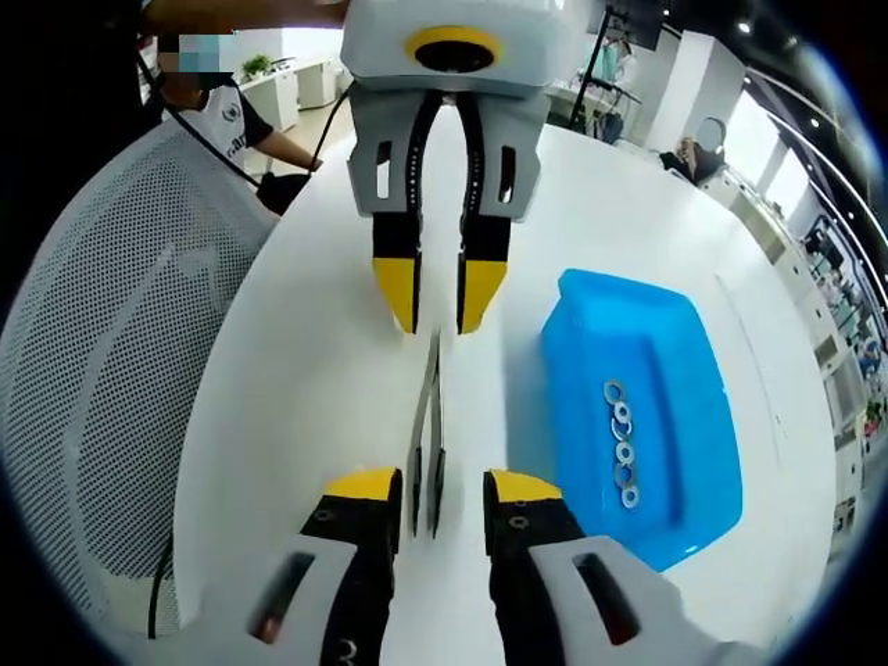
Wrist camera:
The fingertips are 0.019 m off the table.
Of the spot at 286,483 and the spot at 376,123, the spot at 376,123 is higher.
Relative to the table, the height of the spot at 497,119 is 0.124 m.
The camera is 0.157 m above the table.
